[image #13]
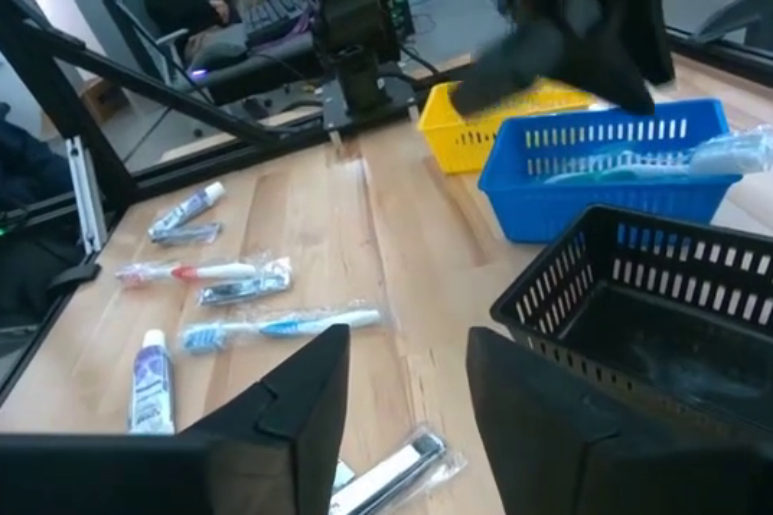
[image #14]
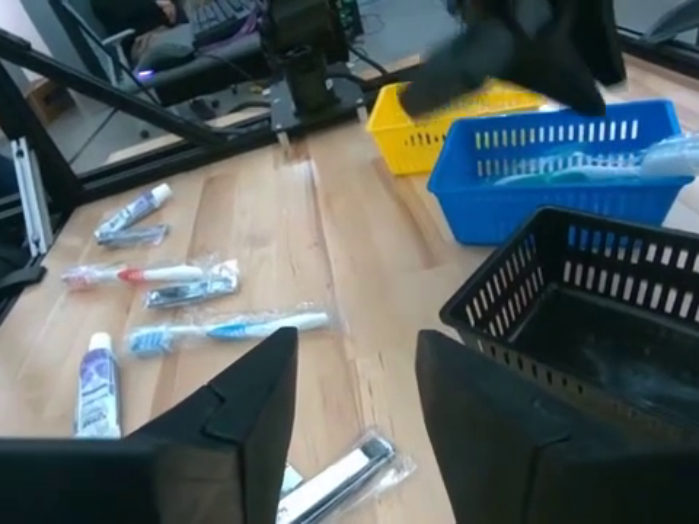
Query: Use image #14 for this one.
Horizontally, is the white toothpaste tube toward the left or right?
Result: Left.
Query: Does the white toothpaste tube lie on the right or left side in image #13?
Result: Left.
